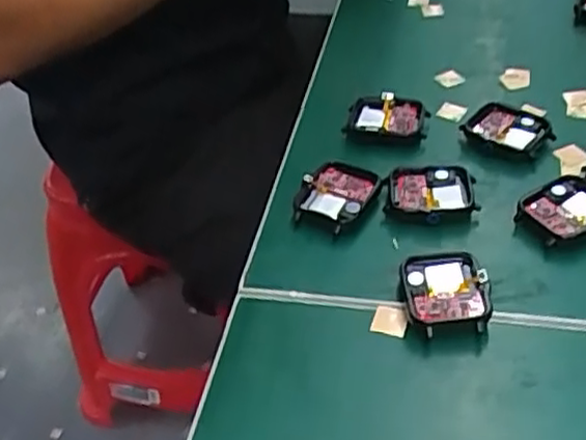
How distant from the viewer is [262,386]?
12.18 inches

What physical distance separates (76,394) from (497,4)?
0.930 metres

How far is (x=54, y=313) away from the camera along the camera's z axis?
1.285 meters

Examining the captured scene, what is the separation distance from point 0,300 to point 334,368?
119.4cm

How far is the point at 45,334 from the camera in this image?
1.283 metres

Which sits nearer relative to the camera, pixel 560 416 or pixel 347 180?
pixel 560 416

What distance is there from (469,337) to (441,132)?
0.156 m

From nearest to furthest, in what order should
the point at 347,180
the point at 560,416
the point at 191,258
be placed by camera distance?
the point at 560,416 → the point at 347,180 → the point at 191,258

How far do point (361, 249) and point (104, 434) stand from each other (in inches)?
34.38

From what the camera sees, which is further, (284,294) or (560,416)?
(284,294)

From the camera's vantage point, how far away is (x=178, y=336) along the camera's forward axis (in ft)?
4.248

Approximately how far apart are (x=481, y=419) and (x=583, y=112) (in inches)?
9.17

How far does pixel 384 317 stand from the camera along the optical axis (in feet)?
1.089

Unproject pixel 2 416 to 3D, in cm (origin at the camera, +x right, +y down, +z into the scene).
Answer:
(-46.4, 31.5, 118.9)

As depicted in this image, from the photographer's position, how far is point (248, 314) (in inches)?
13.52

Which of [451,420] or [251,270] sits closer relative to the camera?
[451,420]

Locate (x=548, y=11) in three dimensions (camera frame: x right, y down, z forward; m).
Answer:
(0.210, -0.171, 0.588)

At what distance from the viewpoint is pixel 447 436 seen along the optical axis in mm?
283

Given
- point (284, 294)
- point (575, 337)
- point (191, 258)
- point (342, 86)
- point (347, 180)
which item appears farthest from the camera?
point (191, 258)

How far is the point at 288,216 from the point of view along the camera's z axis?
0.377 meters

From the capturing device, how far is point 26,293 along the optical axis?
1340 mm

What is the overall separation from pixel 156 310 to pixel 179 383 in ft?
1.064

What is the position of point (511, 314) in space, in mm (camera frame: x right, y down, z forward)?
(100, 43, 327)
